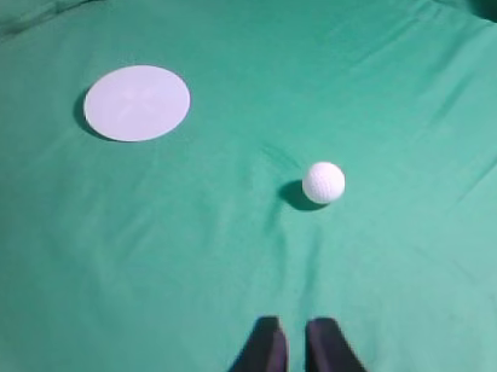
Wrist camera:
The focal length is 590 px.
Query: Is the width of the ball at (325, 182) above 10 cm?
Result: nope
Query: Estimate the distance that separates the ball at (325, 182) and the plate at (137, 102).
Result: 27.2 cm
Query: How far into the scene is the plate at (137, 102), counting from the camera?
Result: 68.8 cm
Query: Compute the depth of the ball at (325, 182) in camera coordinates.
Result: 54.4 cm
